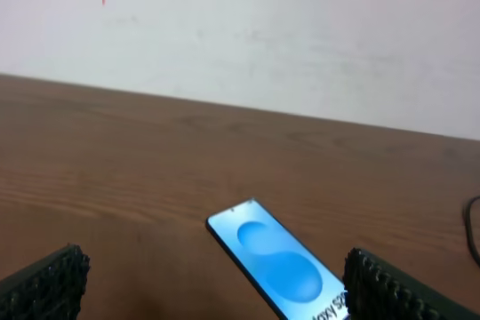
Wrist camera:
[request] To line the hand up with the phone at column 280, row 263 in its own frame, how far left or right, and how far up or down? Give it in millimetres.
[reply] Right: 62 millimetres; down: 144 millimetres.
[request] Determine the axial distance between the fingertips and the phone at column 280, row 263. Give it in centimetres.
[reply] 14.0 centimetres.
